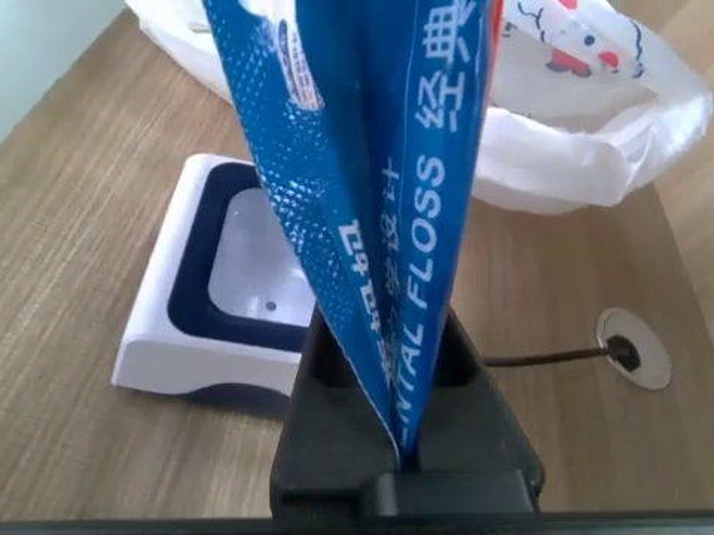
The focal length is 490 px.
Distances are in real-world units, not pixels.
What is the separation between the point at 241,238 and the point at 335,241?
5.85 inches

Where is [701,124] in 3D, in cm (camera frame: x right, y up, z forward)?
(20.0, 8.3, 29.2)

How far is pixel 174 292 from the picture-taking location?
0.178 metres

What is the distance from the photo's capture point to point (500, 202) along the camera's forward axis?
1.033ft

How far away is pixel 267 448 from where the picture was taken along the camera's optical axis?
6.86 inches

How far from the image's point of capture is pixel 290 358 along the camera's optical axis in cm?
18.7

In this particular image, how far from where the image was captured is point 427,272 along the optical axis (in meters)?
0.063

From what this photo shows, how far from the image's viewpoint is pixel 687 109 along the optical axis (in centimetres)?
29.0

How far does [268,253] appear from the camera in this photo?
206 mm

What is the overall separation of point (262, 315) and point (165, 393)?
4.6 cm

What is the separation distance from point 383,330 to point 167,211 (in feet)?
0.555

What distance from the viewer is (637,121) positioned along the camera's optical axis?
30.0 cm

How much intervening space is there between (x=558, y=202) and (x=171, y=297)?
0.231 meters

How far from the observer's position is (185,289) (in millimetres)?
181

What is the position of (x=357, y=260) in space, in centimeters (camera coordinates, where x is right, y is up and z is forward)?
(0.0, 0.1, 6.4)

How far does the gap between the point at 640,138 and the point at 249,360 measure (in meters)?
0.256

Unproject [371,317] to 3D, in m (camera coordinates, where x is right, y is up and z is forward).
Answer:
(0.002, -0.007, 0.067)
